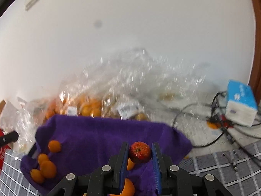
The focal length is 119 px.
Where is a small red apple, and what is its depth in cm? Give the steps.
Pixel: (140, 152)
Edge pixels: (140, 141), (140, 163)
Size in pixels = 163 - 141 = 22 px
Actual size ≈ 2.1 cm
Distance from the camera = focal length × actual size / size in pixels = 119 × 2.1 / 22 = 11.4 cm
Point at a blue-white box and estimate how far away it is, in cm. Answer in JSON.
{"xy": [240, 106], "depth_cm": 20.4}
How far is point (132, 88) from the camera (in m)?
0.29
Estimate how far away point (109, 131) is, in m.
0.26
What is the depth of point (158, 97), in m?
0.29
